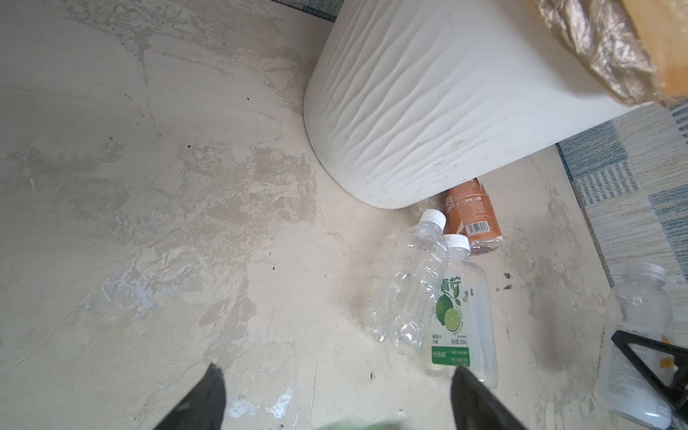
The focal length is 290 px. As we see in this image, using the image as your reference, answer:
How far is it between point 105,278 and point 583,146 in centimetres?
95.2

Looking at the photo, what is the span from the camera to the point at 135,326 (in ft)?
0.729

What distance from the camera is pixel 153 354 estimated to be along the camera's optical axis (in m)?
0.223

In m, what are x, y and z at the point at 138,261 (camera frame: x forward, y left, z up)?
(0.236, 0.169, -0.036)

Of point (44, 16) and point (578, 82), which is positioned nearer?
point (578, 82)

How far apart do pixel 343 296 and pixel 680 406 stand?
0.363 meters

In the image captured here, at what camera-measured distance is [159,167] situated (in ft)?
0.866

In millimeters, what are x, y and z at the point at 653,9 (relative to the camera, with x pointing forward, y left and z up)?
(130, -135, 84)

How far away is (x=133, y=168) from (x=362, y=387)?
0.292 meters

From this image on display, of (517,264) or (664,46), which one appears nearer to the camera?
(664,46)

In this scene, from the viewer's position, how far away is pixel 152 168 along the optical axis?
261mm

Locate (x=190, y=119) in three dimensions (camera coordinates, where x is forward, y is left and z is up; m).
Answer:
(0.291, 0.156, 0.090)

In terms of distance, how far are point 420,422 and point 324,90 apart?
349mm

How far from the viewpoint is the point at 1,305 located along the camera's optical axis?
190mm

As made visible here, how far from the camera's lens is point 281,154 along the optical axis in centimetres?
33.2

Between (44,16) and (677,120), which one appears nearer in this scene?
(44,16)

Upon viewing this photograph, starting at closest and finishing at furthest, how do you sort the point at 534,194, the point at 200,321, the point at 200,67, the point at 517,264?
the point at 200,321 < the point at 200,67 < the point at 517,264 < the point at 534,194

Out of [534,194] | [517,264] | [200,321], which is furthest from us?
[534,194]

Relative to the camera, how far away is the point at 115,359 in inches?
8.30

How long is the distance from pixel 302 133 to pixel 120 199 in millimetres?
196

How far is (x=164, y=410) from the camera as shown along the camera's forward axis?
0.709 ft

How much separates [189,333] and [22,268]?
12.0 cm

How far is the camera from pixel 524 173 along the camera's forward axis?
1.979 feet
